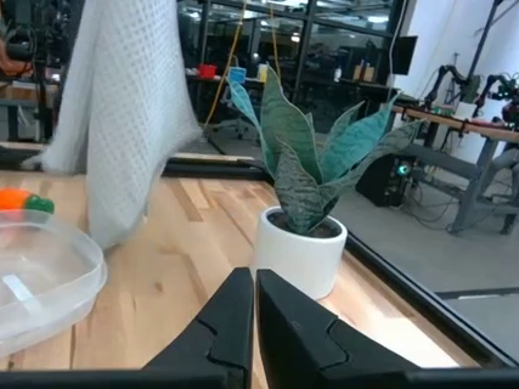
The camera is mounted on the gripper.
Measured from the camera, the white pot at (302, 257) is 414 millimeters away.
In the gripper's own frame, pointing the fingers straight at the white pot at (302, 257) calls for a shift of 69 millimeters right and 129 millimeters down.
